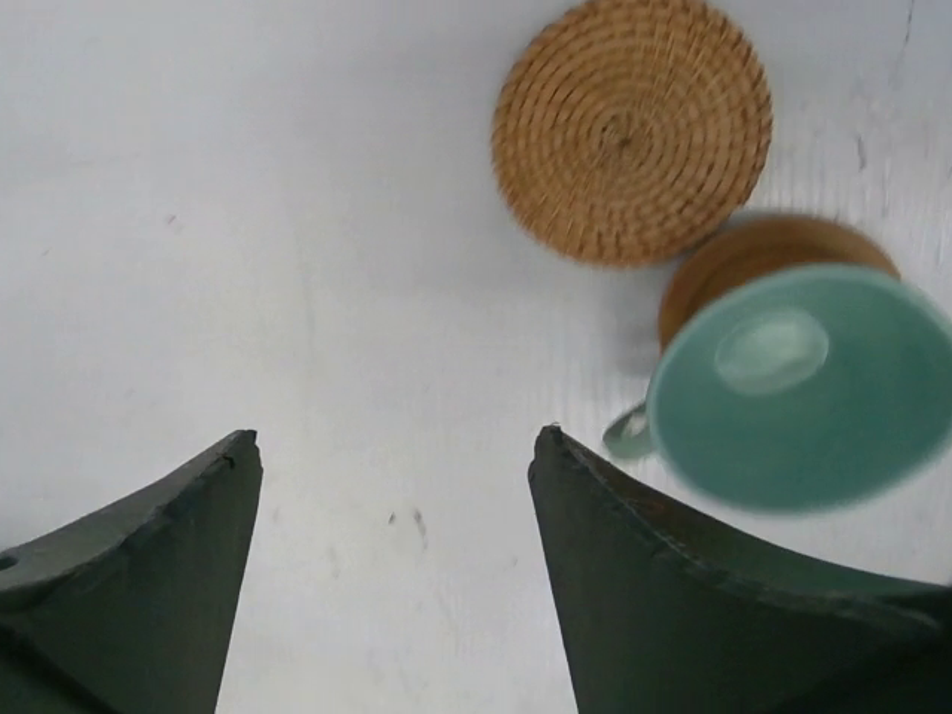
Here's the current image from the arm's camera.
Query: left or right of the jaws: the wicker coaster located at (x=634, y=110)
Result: right
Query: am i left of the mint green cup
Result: yes
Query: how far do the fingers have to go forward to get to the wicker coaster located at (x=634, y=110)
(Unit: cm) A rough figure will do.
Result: around 15 cm
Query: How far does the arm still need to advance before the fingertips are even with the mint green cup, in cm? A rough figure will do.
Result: around 7 cm
